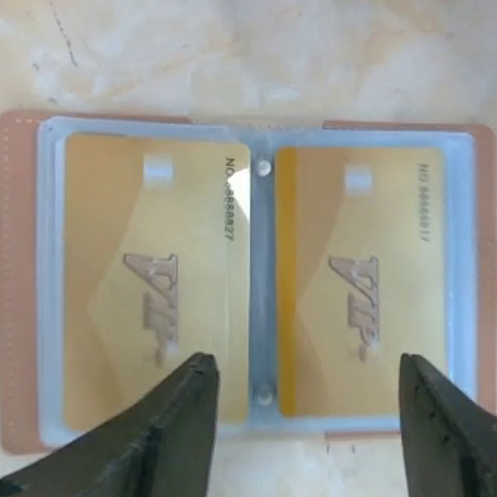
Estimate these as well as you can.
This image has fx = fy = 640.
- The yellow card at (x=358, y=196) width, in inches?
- The physical width of the yellow card at (x=358, y=196) comes out to 2.1 inches.
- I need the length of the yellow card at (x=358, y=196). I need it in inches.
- The real-world length of the yellow card at (x=358, y=196) comes to approximately 3.3 inches.
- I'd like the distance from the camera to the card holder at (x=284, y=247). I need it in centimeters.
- The card holder at (x=284, y=247) is at a depth of 19.7 centimeters.
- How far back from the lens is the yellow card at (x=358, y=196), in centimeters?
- Seen from the camera, the yellow card at (x=358, y=196) lies at a depth of 20.0 centimeters.
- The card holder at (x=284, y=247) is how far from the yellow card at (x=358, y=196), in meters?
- The distance of the yellow card at (x=358, y=196) from the card holder at (x=284, y=247) is about 0.028 meters.
